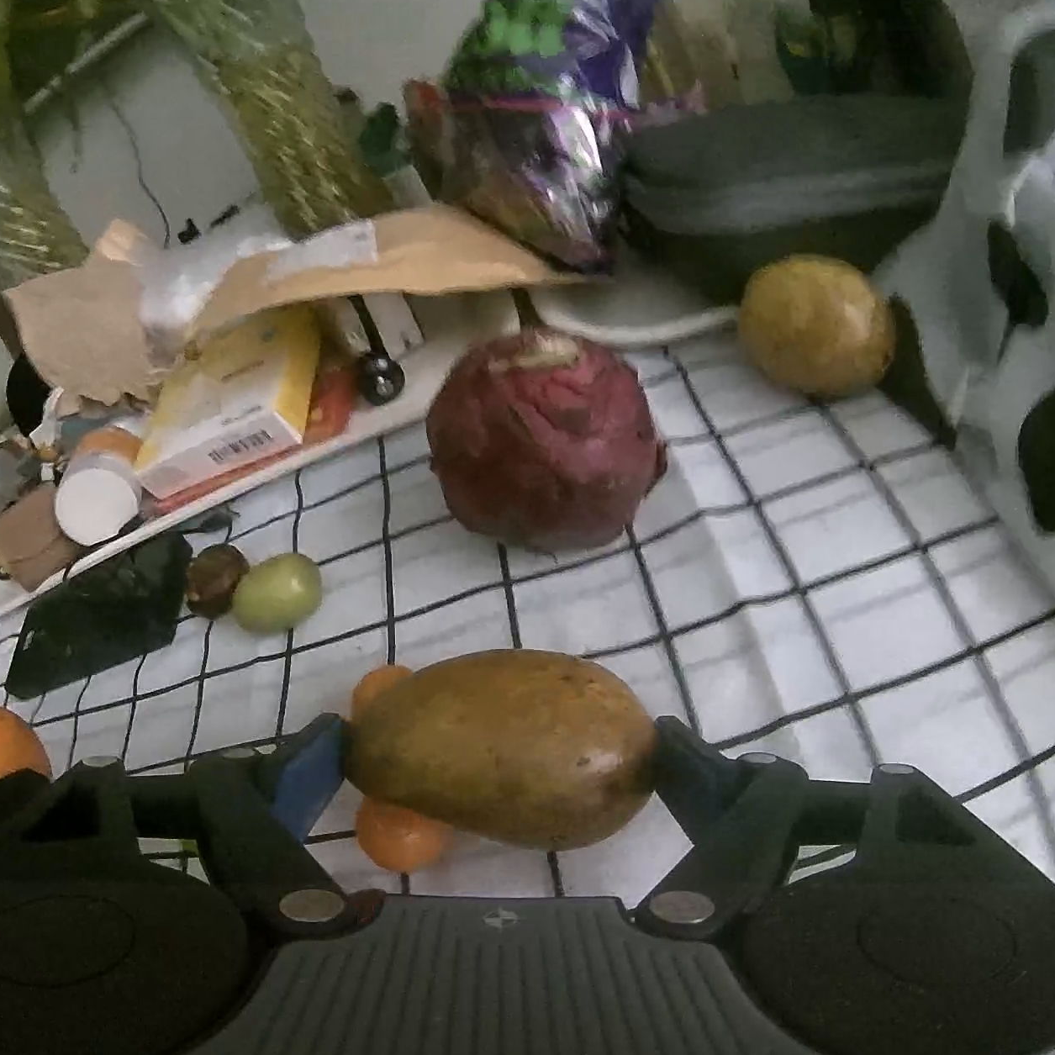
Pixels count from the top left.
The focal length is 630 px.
**which one's actually smaller, the brown oval fruit seen at 509,746 or the green fruit seen at 276,598?
(A) the brown oval fruit
(B) the green fruit**
(B) the green fruit

**In relation to the brown oval fruit seen at 509,746, is the green fruit seen at 276,598 right or left in the image?
(A) left
(B) right**
(A) left

**camera-relative depth of the green fruit seen at 276,598 versus the brown oval fruit seen at 509,746: closer or farther?
(A) closer
(B) farther**
(B) farther

